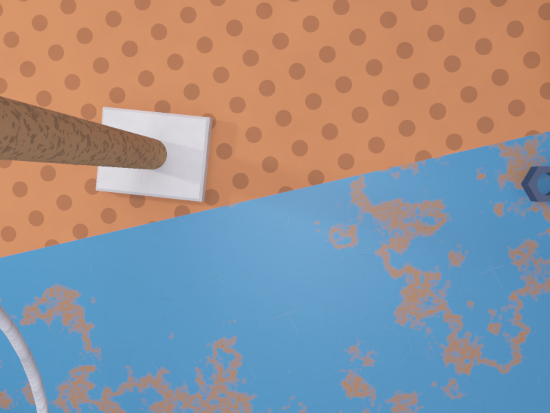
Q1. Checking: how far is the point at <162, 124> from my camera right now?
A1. 41.4 centimeters.

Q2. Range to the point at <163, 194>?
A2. 41.6 centimeters.

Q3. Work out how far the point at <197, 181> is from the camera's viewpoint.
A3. 41.4 centimeters.

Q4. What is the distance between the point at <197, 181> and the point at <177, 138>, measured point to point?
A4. 3.5 centimeters.

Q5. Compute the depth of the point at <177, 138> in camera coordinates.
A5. 41.4 centimeters.

